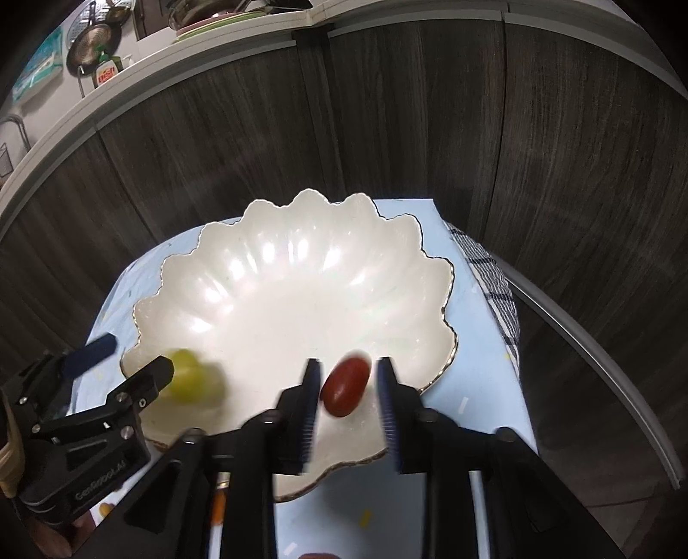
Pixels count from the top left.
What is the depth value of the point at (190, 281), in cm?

25.3 cm.

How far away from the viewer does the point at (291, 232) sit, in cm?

28.2 cm.

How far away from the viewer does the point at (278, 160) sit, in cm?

48.1 cm.

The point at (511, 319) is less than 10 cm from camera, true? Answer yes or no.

No.

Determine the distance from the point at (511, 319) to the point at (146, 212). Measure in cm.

59.2 cm.

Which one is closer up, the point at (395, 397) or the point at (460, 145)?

The point at (395, 397).

